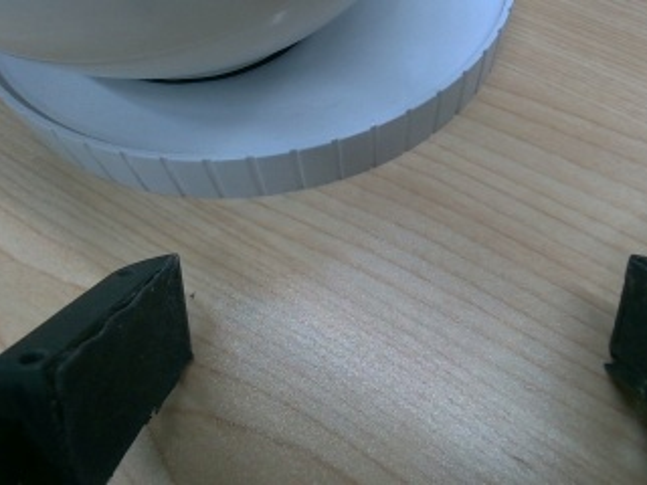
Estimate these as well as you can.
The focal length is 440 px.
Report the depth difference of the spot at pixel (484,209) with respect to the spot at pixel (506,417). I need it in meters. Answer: 0.022 m
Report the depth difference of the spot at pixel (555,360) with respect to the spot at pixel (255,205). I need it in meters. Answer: -0.024 m
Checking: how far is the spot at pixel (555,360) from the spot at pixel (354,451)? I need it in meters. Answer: 0.046 m
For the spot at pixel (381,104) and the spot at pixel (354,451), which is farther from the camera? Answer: The spot at pixel (381,104)
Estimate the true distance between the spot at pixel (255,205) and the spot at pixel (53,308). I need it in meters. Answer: 0.051 m
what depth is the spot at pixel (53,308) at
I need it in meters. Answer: 0.105 m
